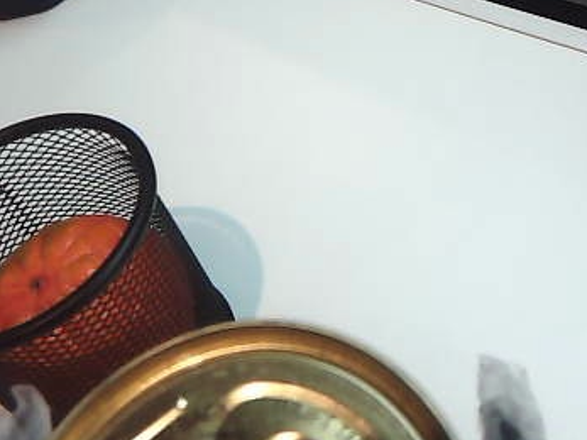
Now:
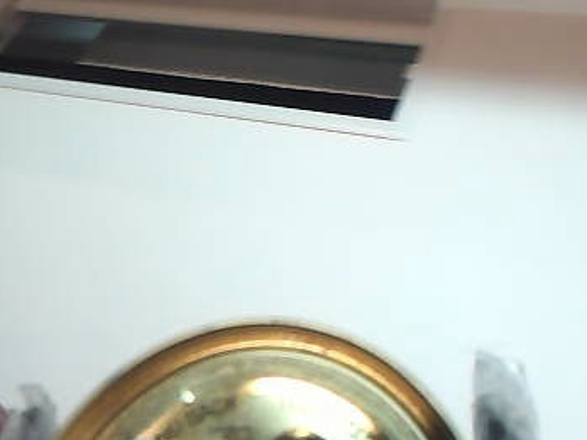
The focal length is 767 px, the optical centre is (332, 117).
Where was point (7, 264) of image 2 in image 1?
[325, 204]
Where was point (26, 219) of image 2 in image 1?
[355, 149]
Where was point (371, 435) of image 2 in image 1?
moved
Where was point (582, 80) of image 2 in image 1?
out of view
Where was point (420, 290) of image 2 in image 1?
out of view
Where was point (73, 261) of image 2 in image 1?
[418, 226]
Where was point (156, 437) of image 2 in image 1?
moved
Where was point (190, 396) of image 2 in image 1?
moved
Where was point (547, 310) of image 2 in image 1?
out of view
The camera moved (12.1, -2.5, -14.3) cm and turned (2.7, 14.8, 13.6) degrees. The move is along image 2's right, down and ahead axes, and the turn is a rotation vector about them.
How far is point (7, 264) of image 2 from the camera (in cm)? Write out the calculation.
Same point in image 1: (325, 204)
Lens distortion: small
Without the rotation = (325, 204) rotated by (-2.7, -14.8, -13.6) degrees = (149, 267)
Shift in x = 149 - 7 = 142 px
Pixels from centre = 149 - 332 = -183 px
Depth = (focal length · move right - pixels from centre · move ahead) / shift = (767 · 12.1 - (-183) · (-14.3)) / 142 = (9280.7 - 2616.9) / 142 = 6663.8 / 142 = 46.9 cm
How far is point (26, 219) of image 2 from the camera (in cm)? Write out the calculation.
Same point in image 1: (355, 149)
Lens distortion: small
Without the rotation = (355, 149) rotated by (-2.7, -14.8, -13.6) degrees = (167, 204)
Shift in x = 167 - 26 = 141 px
Pixels from centre = 167 - 332 = -165 px
Depth = (focal length · move right - pixels from centre · move ahead) / shift = (767 · 12.1 - (-165) · (-14.3)) / 141 = (9280.7 - 2359.5) / 141 = 6921.2 / 141 = 49.1 cm
